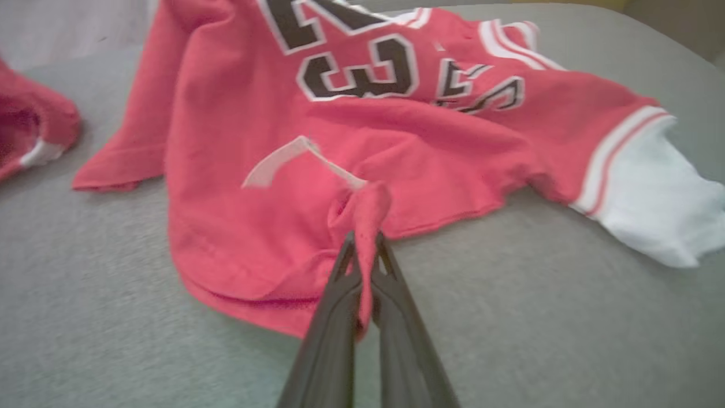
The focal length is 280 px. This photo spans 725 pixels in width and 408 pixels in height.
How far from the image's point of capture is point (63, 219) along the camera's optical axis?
148mm

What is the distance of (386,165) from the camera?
16.9cm

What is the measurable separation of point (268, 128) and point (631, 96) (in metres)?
0.28

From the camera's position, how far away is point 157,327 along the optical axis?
0.407ft

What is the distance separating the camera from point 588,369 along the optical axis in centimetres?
13.7

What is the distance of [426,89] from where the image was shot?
19.3cm

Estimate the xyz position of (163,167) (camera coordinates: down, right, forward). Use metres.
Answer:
(-0.021, -0.114, 0.161)

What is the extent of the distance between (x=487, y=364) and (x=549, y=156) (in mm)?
147

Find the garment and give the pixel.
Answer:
[283,139]

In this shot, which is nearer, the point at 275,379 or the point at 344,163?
the point at 275,379

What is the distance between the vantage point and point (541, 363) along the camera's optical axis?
13.5 centimetres

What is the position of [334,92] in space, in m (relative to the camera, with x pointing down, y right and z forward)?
(-0.076, -0.019, 0.195)

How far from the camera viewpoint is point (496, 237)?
0.17m

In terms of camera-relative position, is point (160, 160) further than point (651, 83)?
No

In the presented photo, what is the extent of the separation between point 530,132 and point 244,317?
0.22 m

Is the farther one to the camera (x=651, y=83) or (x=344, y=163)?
(x=651, y=83)

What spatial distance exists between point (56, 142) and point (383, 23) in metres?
0.21

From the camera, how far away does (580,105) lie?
0.20 m
